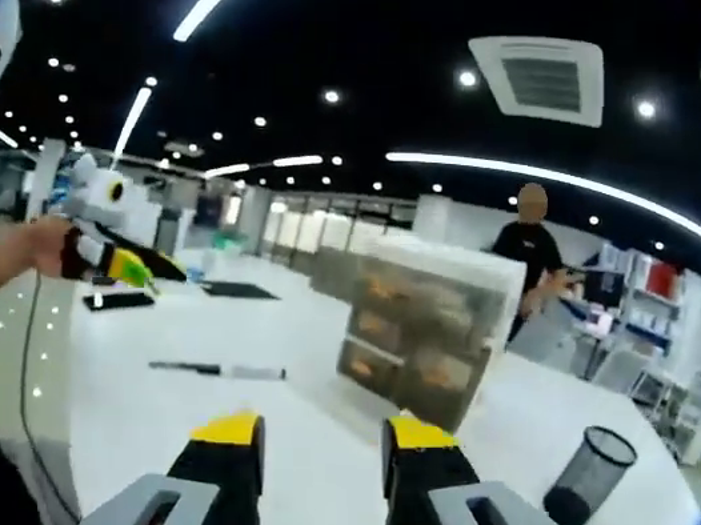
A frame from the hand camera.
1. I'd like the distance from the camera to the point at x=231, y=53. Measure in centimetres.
223.3
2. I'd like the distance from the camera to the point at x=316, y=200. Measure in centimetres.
671.2
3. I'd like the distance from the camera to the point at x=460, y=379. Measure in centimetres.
32.5
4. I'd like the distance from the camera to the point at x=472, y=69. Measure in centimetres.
178.4
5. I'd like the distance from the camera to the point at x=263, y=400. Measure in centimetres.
31.4
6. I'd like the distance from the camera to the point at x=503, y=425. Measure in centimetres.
37.1
